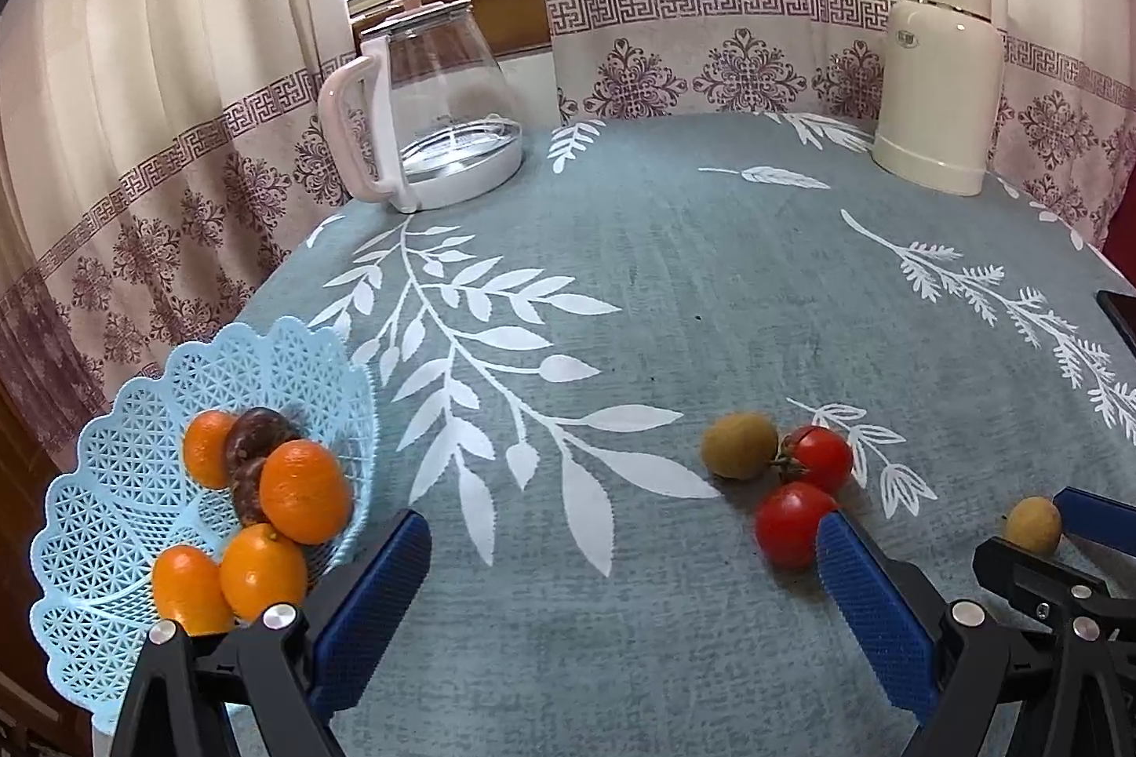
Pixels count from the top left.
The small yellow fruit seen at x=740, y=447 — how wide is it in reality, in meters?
0.029 meters.
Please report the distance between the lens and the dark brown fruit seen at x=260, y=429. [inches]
6.8 inches.
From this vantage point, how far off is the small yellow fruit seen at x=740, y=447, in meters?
0.170 meters.
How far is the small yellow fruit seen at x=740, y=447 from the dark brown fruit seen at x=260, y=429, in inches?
8.1 inches.
